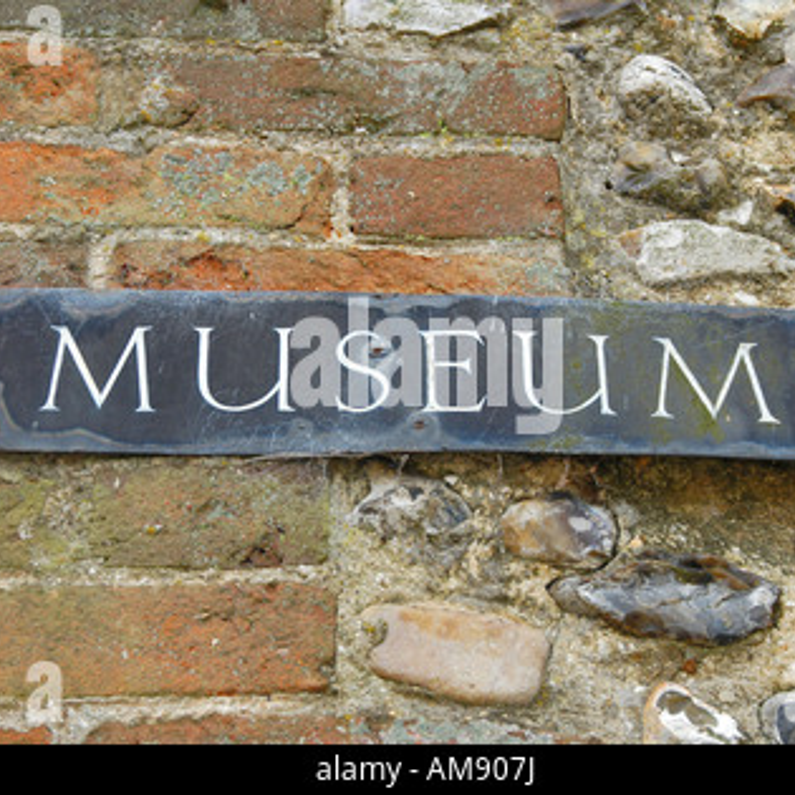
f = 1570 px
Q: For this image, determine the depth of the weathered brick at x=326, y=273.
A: About 793 millimetres
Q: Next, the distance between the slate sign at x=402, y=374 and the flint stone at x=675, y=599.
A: About 168 millimetres
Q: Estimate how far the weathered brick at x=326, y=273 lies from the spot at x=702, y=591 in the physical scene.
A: About 243 millimetres
